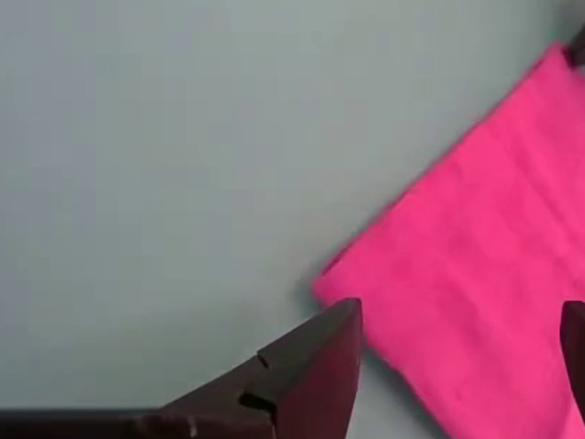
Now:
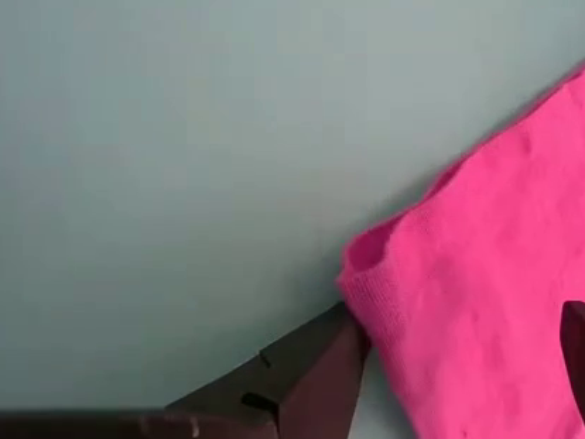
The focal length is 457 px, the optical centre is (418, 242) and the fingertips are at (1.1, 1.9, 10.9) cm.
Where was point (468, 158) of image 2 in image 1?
[408, 189]
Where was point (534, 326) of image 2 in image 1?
[504, 309]
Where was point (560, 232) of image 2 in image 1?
[509, 233]
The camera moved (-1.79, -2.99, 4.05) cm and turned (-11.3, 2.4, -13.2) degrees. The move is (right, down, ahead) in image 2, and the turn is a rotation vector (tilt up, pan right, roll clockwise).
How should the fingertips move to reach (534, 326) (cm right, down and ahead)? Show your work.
In image 1: (504, 309)
Lens distortion: small
With the camera's turn undone = (504, 309) rotated by (11.3, -2.4, 13.2) degrees = (477, 234)
Shift in y = 234 - 326 = -92 px
Pixels from centre = 234 - 242 = -8 px
Depth = (focal length · move down - pixels from centre · move ahead) / shift = (457 · (-2.99) - (-8) · 4.05) / (-92) = (-1366.43 - (-32.4)) / (-92) = -1334.03 / (-92) = 14.5 cm
Right of the camera = (x - centre x) · depth / focal length = (534 - 418) · 14.5 / 457 = 3.7 cm
Down from the camera = (y - centre y) · depth / focal length = (326 - 242) · 14.5 / 457 = 2.7 cm
Offset = (right, down, depth) - fingertips = (3.7, 2.7, 14.5) - (1.1, 1.9, 10.9) = (2.6, 0.8, 3.6) cm
If I closed now, would that point be between the fingertips? no
